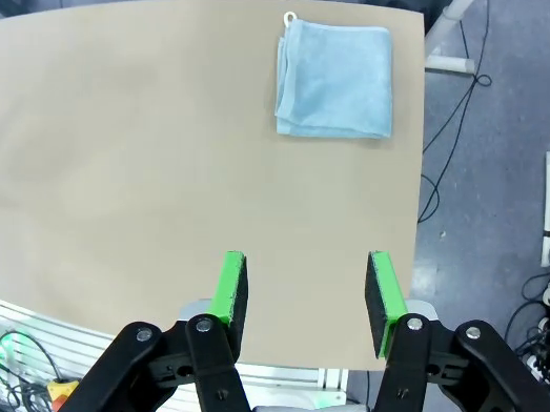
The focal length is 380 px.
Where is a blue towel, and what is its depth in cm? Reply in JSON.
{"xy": [334, 91], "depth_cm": 55.6}
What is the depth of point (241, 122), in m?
0.586
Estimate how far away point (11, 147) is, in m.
0.598
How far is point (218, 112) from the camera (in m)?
0.588
